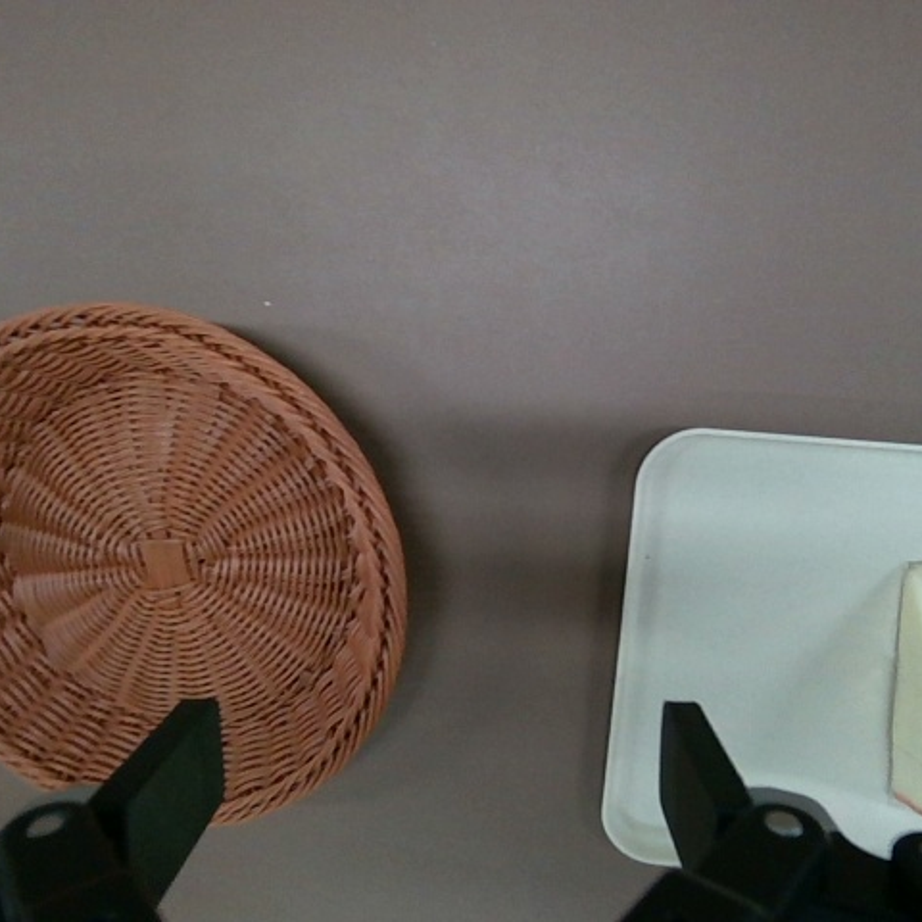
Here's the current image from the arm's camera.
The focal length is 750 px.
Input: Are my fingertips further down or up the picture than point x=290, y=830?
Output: Up.
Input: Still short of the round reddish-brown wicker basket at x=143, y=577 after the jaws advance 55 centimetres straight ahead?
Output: Nope.
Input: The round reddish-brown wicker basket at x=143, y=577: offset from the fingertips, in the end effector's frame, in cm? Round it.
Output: 20 centimetres left, 5 centimetres down, 27 centimetres forward.
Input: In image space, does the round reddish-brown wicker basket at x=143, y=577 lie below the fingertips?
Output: Nope.
